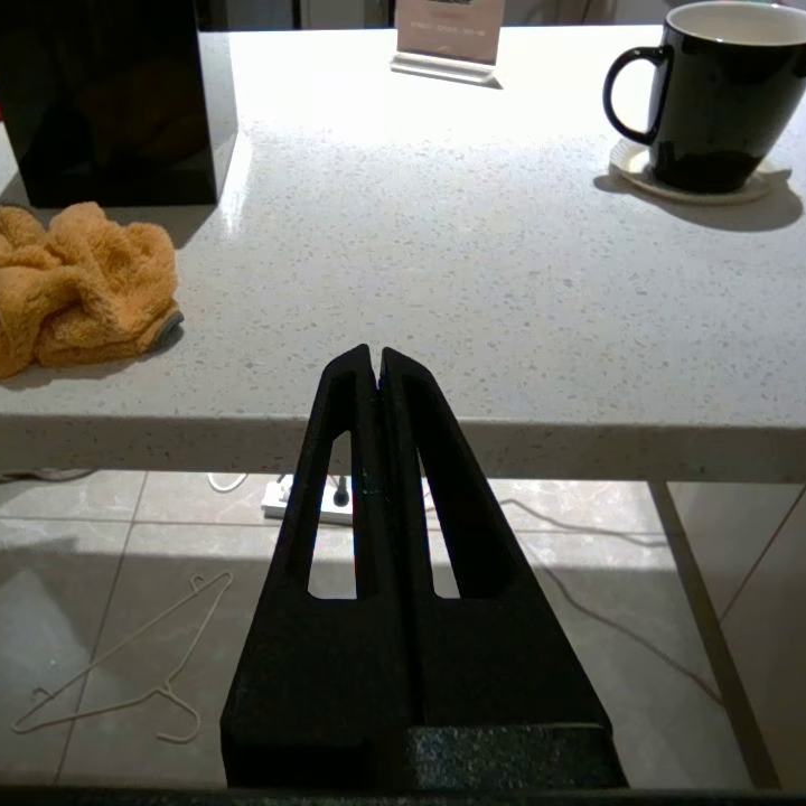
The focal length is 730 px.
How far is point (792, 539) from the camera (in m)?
1.049
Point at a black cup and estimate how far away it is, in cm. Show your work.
Position in the image: (738, 54)
Endpoints: (656, 47), (783, 125)
Span in pixels = √((783 − 656)² + (125 − 47)²) = 149 px
True span ≈ 9.4 cm
Distance = focal length × true span / span in pixels = 730 × 9.4 / 149 = 46.1 cm
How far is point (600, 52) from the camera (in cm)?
71.6
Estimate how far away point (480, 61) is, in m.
0.675
